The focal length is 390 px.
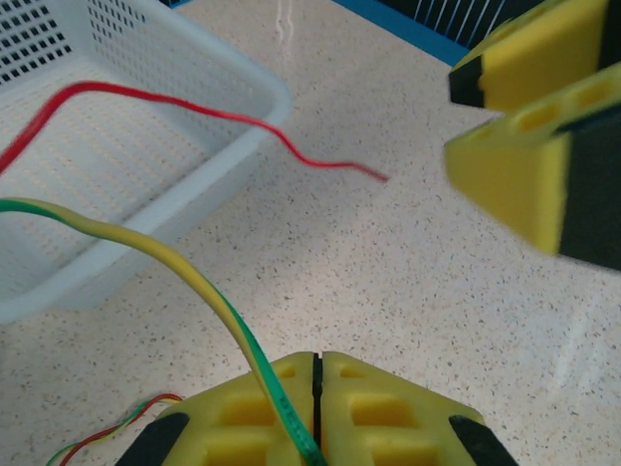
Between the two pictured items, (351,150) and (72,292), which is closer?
(72,292)

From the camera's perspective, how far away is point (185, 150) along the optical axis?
400 millimetres

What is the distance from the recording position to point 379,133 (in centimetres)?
44.0

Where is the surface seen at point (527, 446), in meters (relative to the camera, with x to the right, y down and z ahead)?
(0.161, 0.158, 0.285)

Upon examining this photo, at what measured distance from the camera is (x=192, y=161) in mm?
394

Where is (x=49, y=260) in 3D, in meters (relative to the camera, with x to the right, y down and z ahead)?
(-0.222, 0.023, 0.327)

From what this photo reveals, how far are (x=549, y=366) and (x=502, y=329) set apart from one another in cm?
4.6

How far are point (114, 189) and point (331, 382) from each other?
0.359 metres

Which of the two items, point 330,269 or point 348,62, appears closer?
point 330,269

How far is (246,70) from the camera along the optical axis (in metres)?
0.323

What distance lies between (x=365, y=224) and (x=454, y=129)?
17.8 cm

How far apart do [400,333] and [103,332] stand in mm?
241

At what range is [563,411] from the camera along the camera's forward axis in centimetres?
29.9

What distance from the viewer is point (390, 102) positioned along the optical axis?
46.9 centimetres

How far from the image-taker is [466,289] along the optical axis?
1.140 ft

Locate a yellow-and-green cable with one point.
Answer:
(193,276)

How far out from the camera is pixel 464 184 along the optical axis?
0.385 ft
